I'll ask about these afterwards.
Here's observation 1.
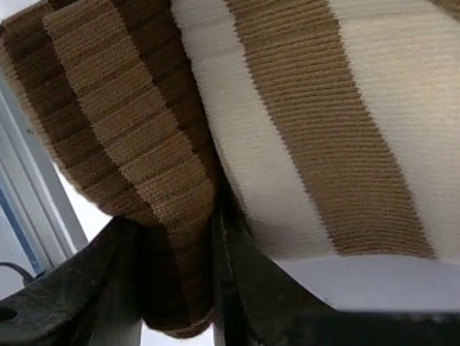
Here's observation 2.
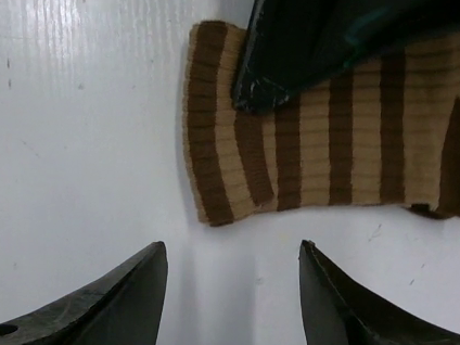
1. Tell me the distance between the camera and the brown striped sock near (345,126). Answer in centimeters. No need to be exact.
19 centimetres
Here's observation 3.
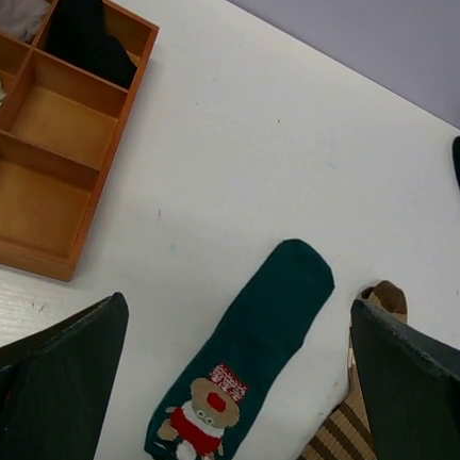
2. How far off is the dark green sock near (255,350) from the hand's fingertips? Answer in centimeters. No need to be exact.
28 centimetres
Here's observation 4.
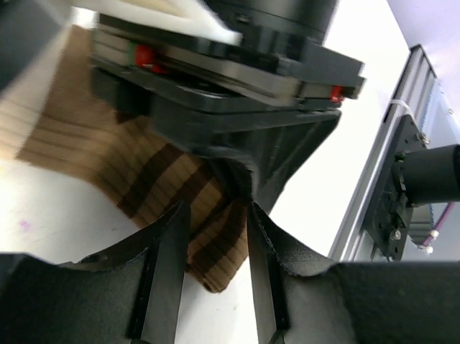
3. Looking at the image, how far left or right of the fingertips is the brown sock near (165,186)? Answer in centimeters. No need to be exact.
3 centimetres left
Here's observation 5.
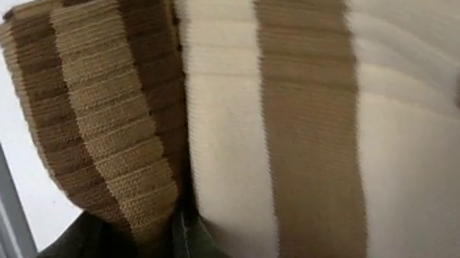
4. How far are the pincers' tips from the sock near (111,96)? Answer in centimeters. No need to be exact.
4 centimetres
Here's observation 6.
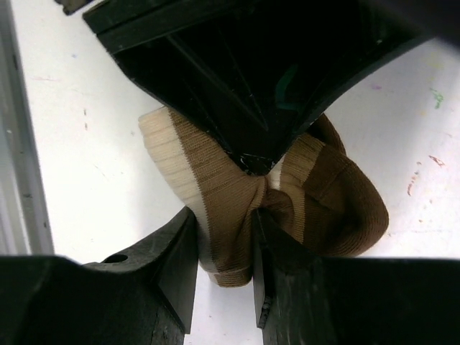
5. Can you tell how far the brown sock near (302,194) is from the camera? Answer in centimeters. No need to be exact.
14 centimetres
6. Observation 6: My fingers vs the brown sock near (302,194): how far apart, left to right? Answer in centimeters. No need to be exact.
4 centimetres right
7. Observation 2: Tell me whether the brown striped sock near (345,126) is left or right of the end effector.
right
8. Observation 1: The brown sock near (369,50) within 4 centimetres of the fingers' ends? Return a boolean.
false
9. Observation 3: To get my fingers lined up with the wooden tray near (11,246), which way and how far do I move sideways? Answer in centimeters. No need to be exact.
18 centimetres left
